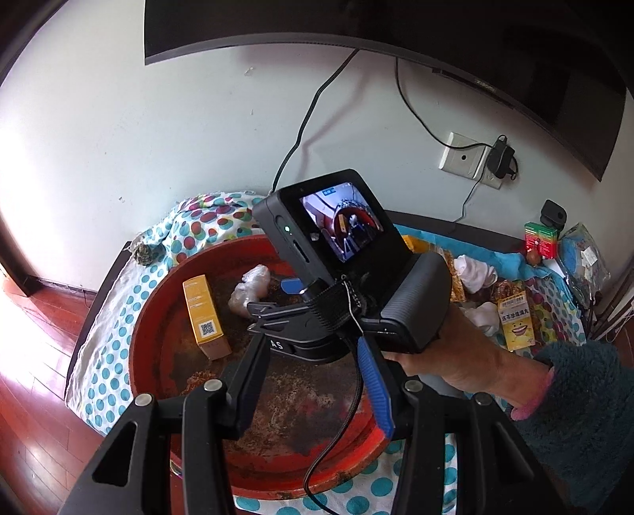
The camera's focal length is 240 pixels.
- Quick one: the surface at (138,194) nearer the lens than the surface at (116,366)?
a) Yes
b) No
- b)
- Is the surface at (457,127) nearer than 65 cm to the camera or not?
a) No
b) Yes
- b)
- Tell me which of the surface at (427,368) and the surface at (391,136) sits nearer to the lens.
a) the surface at (391,136)
b) the surface at (427,368)
- b)
